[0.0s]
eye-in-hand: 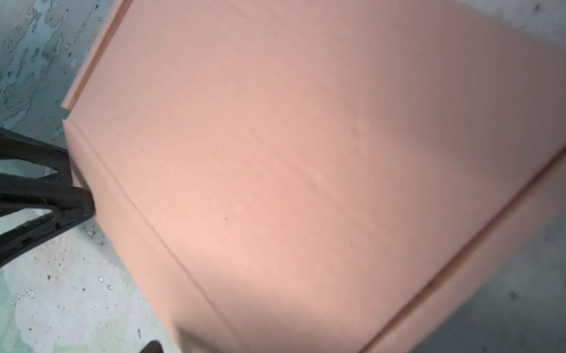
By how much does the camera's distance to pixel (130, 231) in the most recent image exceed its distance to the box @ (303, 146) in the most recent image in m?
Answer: 0.022
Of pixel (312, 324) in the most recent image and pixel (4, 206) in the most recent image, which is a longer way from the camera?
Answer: pixel (4, 206) in the most recent image
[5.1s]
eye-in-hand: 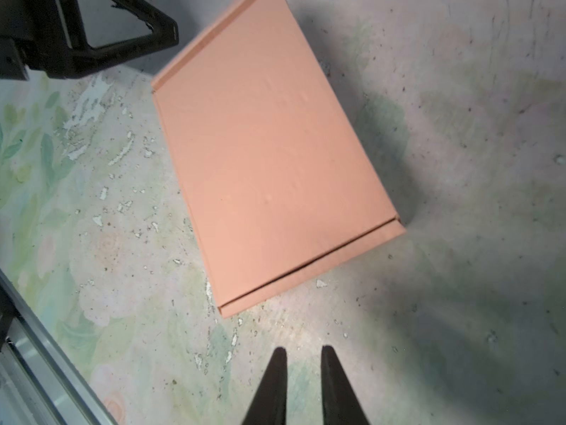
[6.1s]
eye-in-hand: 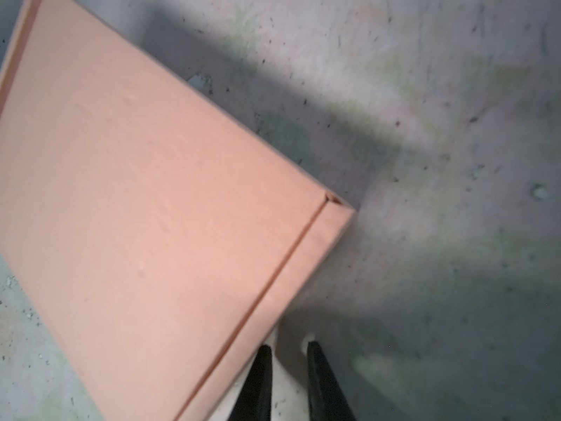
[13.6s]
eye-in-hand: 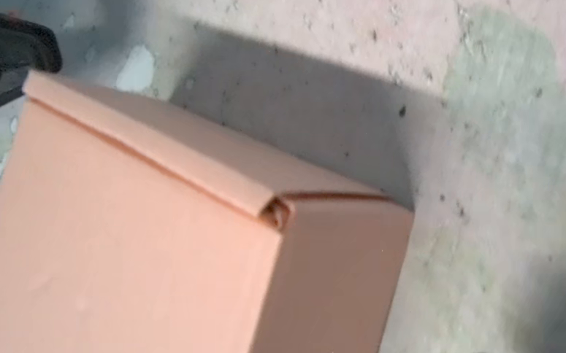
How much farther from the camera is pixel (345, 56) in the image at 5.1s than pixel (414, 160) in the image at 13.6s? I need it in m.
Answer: 0.036
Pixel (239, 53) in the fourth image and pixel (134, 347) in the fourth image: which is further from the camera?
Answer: pixel (239, 53) in the fourth image
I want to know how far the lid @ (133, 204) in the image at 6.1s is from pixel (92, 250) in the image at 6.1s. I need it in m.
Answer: 0.026
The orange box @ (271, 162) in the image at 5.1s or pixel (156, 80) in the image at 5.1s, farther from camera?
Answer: pixel (156, 80) in the image at 5.1s
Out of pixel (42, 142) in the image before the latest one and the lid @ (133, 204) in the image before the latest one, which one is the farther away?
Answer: pixel (42, 142) in the image before the latest one
